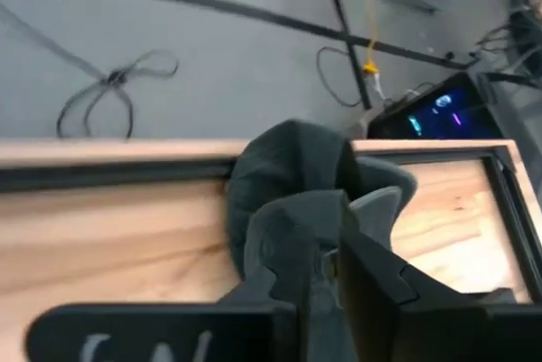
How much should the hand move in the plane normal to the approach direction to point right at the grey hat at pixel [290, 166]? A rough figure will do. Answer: 0.02m to the left; 0.03m down
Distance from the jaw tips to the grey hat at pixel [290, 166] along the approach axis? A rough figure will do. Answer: ~0.20m
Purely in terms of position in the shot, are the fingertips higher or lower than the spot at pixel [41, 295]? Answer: higher
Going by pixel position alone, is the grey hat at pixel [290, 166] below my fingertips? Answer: no
